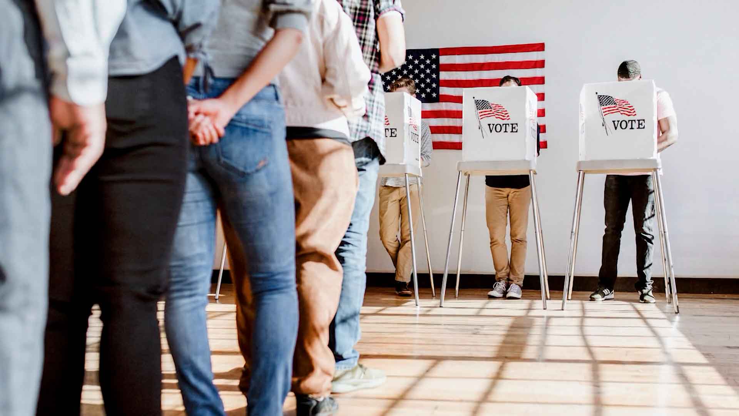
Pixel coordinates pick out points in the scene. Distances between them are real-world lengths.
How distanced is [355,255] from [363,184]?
0.19 m

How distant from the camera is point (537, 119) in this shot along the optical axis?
524 cm

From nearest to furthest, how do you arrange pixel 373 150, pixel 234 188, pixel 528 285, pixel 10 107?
pixel 10 107, pixel 234 188, pixel 373 150, pixel 528 285

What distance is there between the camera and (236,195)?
106cm

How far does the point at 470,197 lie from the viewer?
5418mm

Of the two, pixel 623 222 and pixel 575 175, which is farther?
pixel 575 175

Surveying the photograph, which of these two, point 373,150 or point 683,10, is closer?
point 373,150

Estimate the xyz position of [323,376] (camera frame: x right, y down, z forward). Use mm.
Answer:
(-104, 376, 1490)

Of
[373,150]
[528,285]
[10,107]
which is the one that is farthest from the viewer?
[528,285]

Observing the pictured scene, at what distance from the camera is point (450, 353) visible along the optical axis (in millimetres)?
2328

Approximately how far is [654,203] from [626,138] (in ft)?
3.38

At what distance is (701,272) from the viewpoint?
497 centimetres

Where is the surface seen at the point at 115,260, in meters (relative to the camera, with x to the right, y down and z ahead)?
(-0.31, 0.06, 0.81)

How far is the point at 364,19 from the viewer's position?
175 cm

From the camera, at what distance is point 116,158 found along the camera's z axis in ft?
2.62

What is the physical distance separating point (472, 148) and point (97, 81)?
309 centimetres

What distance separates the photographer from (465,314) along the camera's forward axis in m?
3.45

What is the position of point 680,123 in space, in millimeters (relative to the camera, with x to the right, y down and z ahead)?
(2356, -637, 5051)

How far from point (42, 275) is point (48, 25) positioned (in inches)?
10.6

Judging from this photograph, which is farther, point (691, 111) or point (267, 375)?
point (691, 111)

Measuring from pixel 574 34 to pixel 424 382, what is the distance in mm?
4121

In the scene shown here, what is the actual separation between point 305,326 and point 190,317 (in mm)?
412

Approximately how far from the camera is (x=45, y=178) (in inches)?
28.0
